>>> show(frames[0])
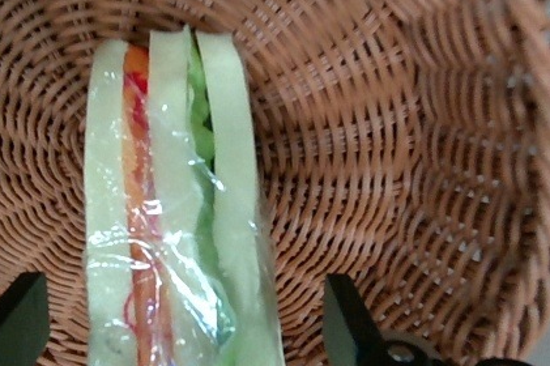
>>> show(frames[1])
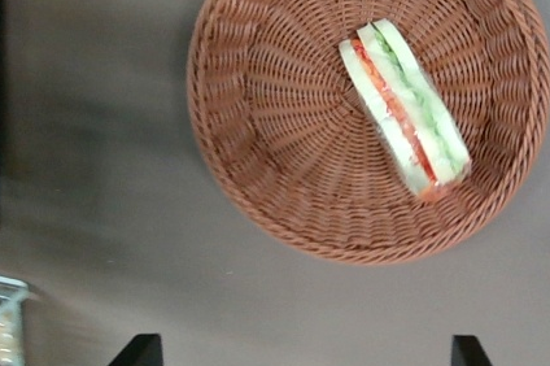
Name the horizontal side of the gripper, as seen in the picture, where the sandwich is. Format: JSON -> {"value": "right"}
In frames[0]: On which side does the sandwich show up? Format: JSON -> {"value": "left"}
